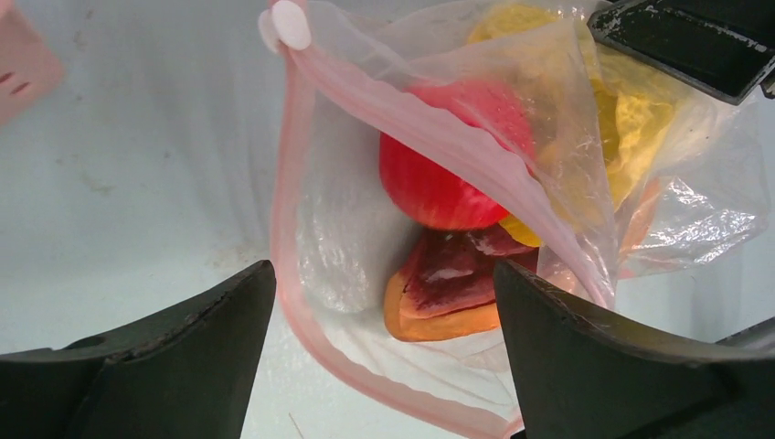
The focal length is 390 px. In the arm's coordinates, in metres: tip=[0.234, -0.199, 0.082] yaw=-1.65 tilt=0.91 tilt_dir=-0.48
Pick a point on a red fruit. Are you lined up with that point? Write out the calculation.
Red fruit: pixel (429, 192)
Where the gripper would land if lowered vertically: (324, 244)
Offset right in the picture ≈ 0.034 m
Offset up in the picture ≈ 0.029 m
Picture right, in the arm's axes = (cos(yaw), sin(yaw)) = (cos(-1.65), sin(-1.65)) = (-0.079, -0.997)
Picture up, in the arm's axes = (-sin(yaw), cos(yaw)) = (0.997, -0.079)
Move = offset right × picture right + offset up × picture up = 0.034 × (-0.079, -0.997) + 0.029 × (0.997, -0.079) = (0.026, -0.036) m
Target = tip + move = (0.234, -0.199) + (0.026, -0.036) = (0.260, -0.235) m
Distance to move = √(0.026² + (-0.036)²) = 0.044 m
Lined up (within 0.02 m)? 0.044 ≥ 0.02, so no
